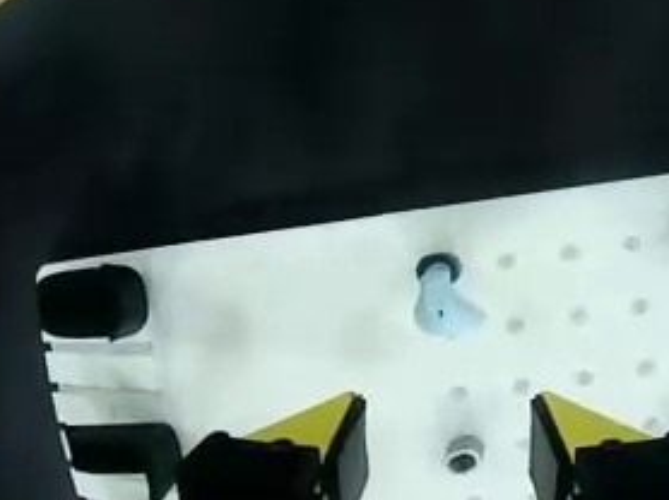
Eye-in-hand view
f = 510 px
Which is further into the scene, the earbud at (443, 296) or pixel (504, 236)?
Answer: pixel (504, 236)
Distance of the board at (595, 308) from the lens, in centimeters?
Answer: 13.8 cm
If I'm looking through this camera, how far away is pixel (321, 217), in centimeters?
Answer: 17.8 cm
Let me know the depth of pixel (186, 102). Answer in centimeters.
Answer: 20.2 cm
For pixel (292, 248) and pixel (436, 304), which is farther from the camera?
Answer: pixel (292, 248)
